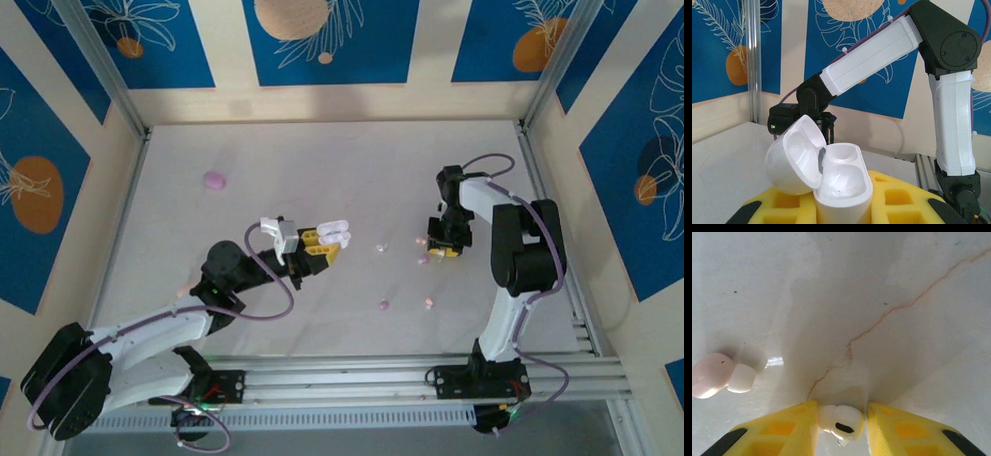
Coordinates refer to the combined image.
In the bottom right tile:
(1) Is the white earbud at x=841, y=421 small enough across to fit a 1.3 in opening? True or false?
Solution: True.
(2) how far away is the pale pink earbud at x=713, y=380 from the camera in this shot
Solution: The pale pink earbud at x=713, y=380 sits about 3 in away.
